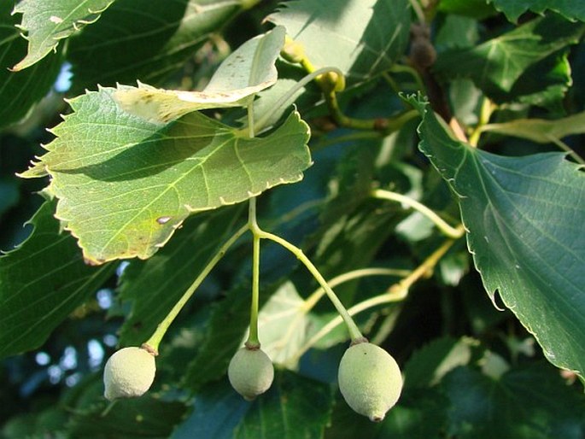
In this picture, how far from the camera is the sunlit leaf at [156, 173] (metres)? Use a full sentence.
Answer: The camera is separated from the sunlit leaf at [156, 173] by 0.174 meters.
